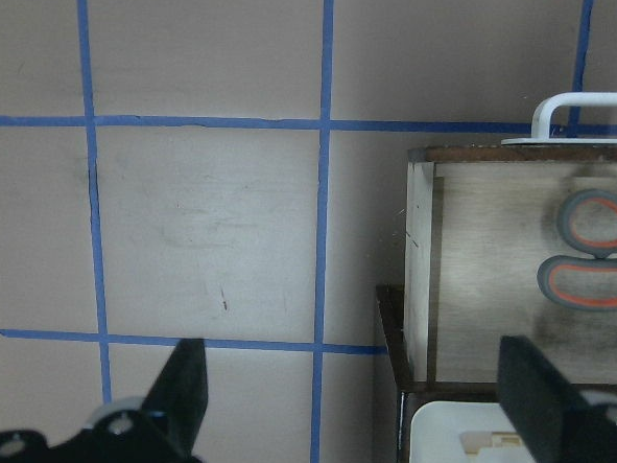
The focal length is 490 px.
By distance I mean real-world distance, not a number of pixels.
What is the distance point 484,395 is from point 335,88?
1.008 ft

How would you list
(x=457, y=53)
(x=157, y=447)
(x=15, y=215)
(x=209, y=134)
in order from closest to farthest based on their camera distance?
(x=157, y=447)
(x=457, y=53)
(x=209, y=134)
(x=15, y=215)

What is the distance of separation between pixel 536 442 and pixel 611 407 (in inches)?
0.98

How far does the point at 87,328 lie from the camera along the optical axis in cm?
54.2

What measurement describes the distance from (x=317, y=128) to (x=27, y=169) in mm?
305

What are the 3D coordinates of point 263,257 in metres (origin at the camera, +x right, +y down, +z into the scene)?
(-0.047, 0.027, 0.512)

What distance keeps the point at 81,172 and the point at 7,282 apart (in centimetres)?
15.3

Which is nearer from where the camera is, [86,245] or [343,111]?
[343,111]

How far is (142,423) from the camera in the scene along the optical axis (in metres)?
0.101

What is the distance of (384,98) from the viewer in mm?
471

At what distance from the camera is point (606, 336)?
37.0cm

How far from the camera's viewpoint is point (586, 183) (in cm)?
35.5

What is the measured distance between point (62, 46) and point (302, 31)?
239 millimetres

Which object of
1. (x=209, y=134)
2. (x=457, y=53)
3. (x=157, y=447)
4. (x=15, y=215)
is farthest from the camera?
(x=15, y=215)

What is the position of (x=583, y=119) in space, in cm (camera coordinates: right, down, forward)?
(26.4, -10.8, 46.2)

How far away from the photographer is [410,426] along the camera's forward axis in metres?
0.304

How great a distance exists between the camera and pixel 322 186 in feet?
1.616

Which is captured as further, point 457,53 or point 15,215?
point 15,215

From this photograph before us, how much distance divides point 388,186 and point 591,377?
23.9cm

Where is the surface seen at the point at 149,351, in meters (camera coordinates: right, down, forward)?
(-0.174, 0.132, 0.542)

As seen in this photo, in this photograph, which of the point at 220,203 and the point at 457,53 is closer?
the point at 457,53

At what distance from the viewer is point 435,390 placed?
30.3cm

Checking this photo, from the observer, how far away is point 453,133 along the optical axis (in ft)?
1.551
